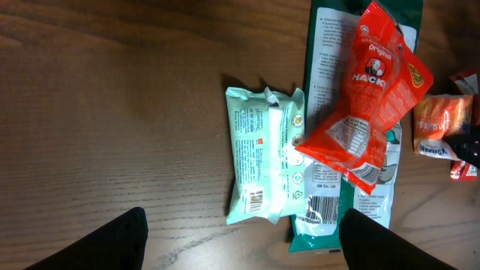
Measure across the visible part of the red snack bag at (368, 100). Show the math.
Actual size: about 14.6 cm
Edge pixels: (331, 167), (403, 38)
Apparent size = sqrt((403 - 331)^2 + (167 - 38)^2) = 148 px
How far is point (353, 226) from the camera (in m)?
0.085
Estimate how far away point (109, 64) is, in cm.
20.5
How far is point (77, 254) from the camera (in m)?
0.060
